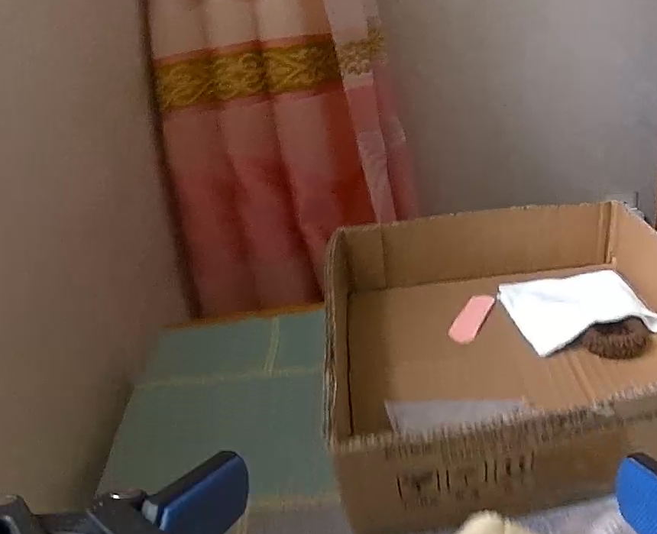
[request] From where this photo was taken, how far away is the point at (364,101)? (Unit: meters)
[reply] It's about 0.724 meters away.
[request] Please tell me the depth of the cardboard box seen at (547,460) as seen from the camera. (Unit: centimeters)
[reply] I'd say 25.3 centimeters.
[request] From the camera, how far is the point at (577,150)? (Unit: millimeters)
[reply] Around 1121 millimeters.
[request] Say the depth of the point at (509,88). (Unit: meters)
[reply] Roughly 1.065 meters.
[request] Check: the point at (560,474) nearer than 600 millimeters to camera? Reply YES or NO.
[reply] YES.
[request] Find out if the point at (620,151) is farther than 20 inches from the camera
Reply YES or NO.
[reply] YES.
